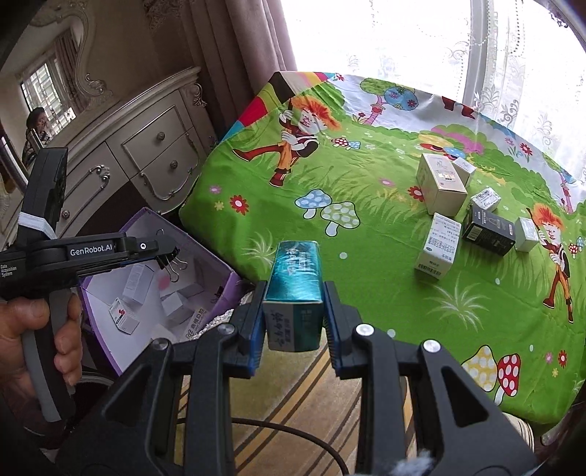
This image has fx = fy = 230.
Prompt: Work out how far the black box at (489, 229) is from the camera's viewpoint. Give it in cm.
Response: Approx. 22.0 centimeters.

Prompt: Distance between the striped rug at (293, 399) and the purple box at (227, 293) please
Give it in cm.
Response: Approx. 16.4 centimeters.

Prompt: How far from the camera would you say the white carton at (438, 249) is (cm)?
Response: Approx. 21.8 centimeters.

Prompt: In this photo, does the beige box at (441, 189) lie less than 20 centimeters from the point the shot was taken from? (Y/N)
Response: N.

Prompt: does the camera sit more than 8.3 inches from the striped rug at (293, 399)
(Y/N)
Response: N.

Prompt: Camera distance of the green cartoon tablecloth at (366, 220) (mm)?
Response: Approx. 304 millimeters.

